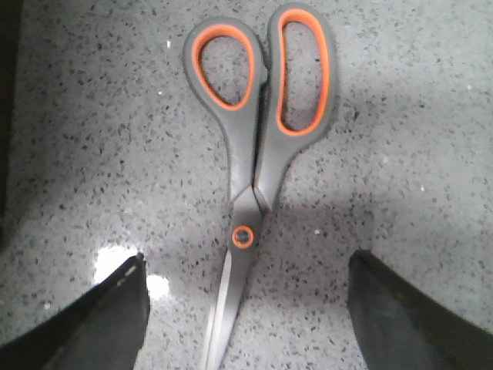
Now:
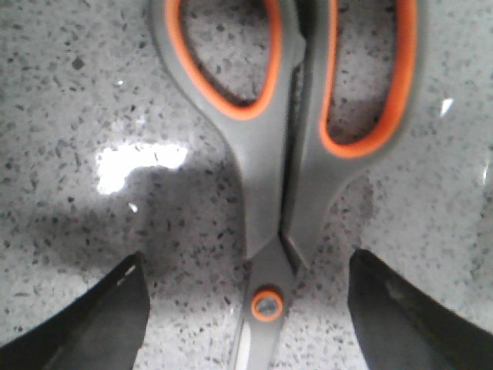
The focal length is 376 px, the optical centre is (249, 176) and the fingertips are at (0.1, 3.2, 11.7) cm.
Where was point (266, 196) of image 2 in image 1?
[243, 157]
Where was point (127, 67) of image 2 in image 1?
[167, 84]
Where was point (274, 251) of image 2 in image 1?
[248, 196]
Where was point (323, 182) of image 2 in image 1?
[280, 151]
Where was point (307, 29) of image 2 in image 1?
[268, 66]
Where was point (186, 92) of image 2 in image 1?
[199, 94]
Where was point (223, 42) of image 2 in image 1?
[223, 73]
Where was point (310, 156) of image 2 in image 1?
[271, 134]
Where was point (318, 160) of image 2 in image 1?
[276, 137]
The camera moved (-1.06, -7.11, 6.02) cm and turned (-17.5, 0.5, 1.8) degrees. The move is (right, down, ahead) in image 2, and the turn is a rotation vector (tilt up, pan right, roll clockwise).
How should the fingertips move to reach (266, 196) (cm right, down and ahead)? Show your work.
Same point in image 1: (243, 157)
Lens distortion: small
With the camera's turn undone = (243, 157) rotated by (17.5, -0.5, -1.8) degrees = (237, 36)
Disparity in y = 36 - 196 = -160 px
Pixels from centre = 36 - 176 = -140 px
Depth = (focal length · move down - pixels from centre · move ahead) / disparity = (376 · (-7.11) - (-140) · 6.02) / (-160) = (-2673.36 - (-842.8)) / (-160) = -1830.56 / (-160) = 11.4 cm
Right of the camera = (x - centre x) · depth / focal length = (266 - 249) · 11.4 / 376 = 0.5 cm
Down from the camera = (y - centre y) · depth / focal length = (196 - 176) · 11.4 / 376 = 0.6 cm
From the fingertips = (right, down, depth) - fingertips = (0.5, 0.6, 11.4) - (0.1, 3.2, 11.7) = (0.4, -2.6, -0.3) cm
If I closed now, would that point be between the fingertips? no
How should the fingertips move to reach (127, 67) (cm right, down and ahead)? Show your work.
Same point in image 1: (167, 84)
Lens distortion: small
With the camera's turn undone = (167, 84) rotated by (17.5, -0.5, -1.8) degrees = (147, -49)
Disparity in y = -49 - 67 = -116 px
Pixels from centre = -49 - 176 = -225 px
Depth = (focal length · move down - pixels from centre · move ahead) / disparity = (376 · (-7.11) - (-225) · 6.02) / (-116) = (-2673.36 - (-1354.5)) / (-116) = -1318.86 / (-116) = 11.4 cm
Right of the camera = (x - centre x) · depth / focal length = (127 - 249) · 11.4 / 376 = -3.7 cm
Down from the camera = (y - centre y) · depth / focal length = (67 - 176) · 11.4 / 376 = -3.3 cm
From the fingertips = (right, down, depth) - fingertips = (-3.7, -3.3, 11.4) - (0.1, 3.2, 11.7) = (-3.8, -6.5, -0.3) cm
If I closed now, would that point be between the fingertips? no
